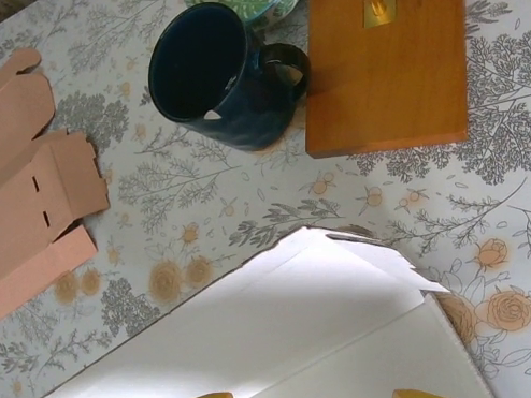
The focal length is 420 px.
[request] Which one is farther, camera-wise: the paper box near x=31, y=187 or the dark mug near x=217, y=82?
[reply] paper box
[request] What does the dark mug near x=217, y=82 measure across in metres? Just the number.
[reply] 0.078
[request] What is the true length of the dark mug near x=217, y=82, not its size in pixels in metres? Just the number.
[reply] 0.115
